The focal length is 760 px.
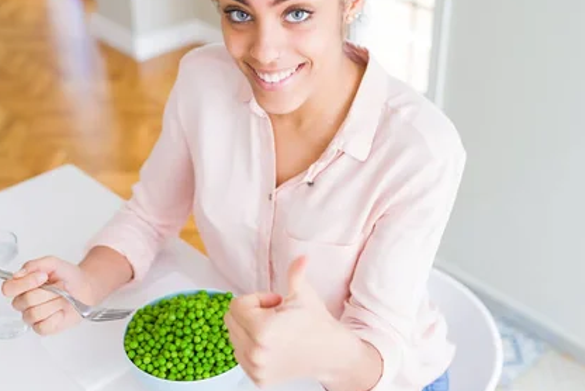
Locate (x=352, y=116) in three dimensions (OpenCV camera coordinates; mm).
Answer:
(84, -112, 1071)

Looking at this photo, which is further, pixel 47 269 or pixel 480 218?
pixel 480 218

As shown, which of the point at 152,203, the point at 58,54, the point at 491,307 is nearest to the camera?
the point at 152,203

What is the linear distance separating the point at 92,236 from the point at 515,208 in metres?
1.23

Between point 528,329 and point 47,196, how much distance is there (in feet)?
4.84

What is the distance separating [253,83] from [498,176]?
1209 millimetres

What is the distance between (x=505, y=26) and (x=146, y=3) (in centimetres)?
221

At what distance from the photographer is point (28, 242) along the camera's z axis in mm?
1260

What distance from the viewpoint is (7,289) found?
1009mm

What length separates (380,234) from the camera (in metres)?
1.05

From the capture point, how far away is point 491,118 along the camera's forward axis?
2017 millimetres

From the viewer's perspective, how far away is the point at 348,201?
1.08 metres

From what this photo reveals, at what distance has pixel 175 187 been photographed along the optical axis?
129 cm

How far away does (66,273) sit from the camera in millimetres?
1091

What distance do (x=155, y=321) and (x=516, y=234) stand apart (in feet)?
4.45

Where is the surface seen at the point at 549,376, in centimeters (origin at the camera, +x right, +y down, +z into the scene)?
(71, 50, 211)

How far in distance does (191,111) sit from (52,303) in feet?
1.20

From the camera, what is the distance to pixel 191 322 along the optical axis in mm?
956

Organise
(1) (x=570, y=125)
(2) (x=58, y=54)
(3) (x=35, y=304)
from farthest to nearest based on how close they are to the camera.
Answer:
(2) (x=58, y=54) → (1) (x=570, y=125) → (3) (x=35, y=304)

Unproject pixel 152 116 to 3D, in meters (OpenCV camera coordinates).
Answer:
(-0.60, -0.34, 3.27)

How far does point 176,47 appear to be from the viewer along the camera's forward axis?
12.6ft

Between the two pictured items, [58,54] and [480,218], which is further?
[58,54]
